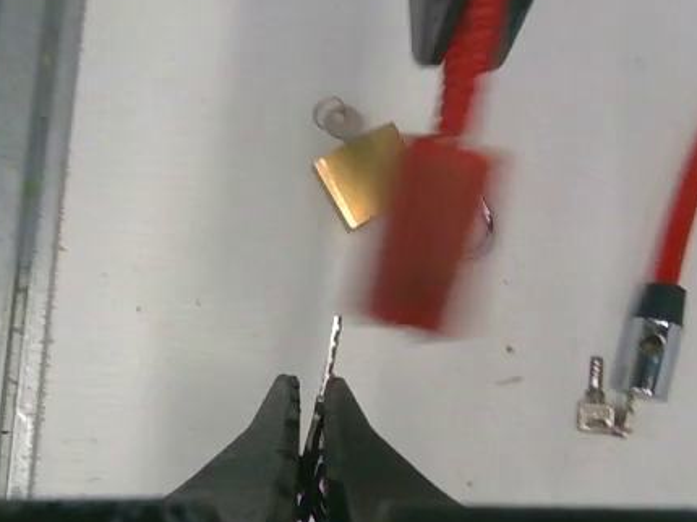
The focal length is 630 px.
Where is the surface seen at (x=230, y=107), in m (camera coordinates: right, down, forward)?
(-0.061, -0.078, 0.330)

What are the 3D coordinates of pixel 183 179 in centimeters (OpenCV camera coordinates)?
(-8.3, -4.1, 31.9)

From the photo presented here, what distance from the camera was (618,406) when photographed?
33.7 centimetres

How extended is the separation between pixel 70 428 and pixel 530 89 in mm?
300

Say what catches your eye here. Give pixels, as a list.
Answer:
- thin metal key (333, 352)

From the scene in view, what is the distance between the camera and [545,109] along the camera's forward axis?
1.188ft

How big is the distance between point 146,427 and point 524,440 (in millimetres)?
192

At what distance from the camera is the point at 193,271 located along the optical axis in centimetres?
31.1

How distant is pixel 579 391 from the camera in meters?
0.34

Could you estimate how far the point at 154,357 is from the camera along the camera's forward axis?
0.986 feet

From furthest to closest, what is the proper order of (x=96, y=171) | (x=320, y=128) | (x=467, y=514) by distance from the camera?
(x=320, y=128), (x=96, y=171), (x=467, y=514)

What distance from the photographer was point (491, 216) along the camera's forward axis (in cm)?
34.5

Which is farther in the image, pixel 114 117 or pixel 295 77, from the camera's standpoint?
pixel 295 77

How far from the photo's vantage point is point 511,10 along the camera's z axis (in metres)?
0.13

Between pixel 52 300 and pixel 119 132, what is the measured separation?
0.09 meters

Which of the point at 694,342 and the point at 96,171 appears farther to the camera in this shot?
the point at 694,342

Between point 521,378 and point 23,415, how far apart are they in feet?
0.82

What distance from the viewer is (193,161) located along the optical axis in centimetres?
32.1
